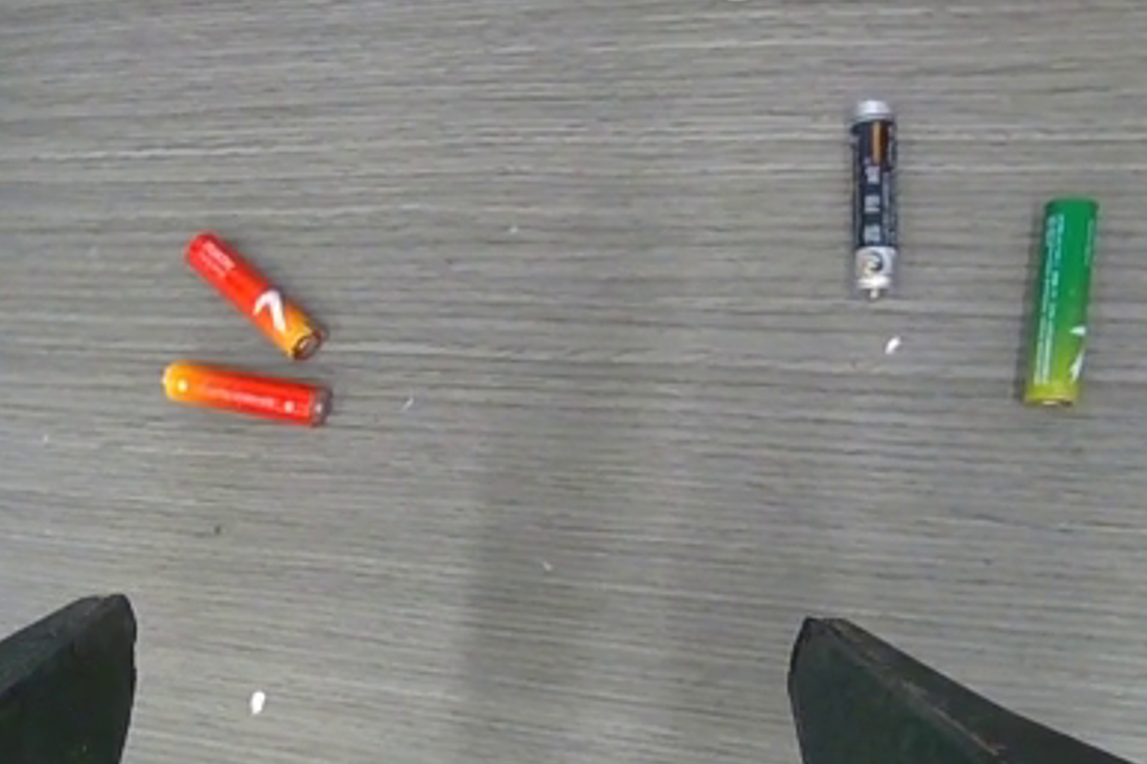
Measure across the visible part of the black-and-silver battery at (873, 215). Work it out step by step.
Physical span ≈ 4.3 cm
Opposite edges: (873, 102), (873, 298)
Span in the image = 298 - 102 = 196 px
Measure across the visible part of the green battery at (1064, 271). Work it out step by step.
Physical span ≈ 4.4 cm
Opposite edges: (1048, 406), (1074, 196)
Span in the image = √((1074 - 1048)² + (406 - 196)²) = 212 px
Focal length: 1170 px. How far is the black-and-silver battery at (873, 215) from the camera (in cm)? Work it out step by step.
Depth = focal length · physical span / span in the image = 1170 · 4.3 / 196 = 25.7 cm
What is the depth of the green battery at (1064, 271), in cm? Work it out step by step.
Depth = focal length · physical span / span in the image = 1170 · 4.4 / 212 = 24.3 cm
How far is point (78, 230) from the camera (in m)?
0.32
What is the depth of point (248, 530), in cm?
29.6
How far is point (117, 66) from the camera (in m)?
0.32
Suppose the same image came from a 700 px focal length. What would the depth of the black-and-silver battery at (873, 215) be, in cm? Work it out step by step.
Depth = focal length · physical span / span in the image = 700 · 4.3 / 196 = 15.4 cm
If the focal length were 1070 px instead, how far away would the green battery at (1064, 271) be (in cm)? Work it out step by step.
Depth = focal length · physical span / span in the image = 1070 · 4.4 / 212 = 22.2 cm
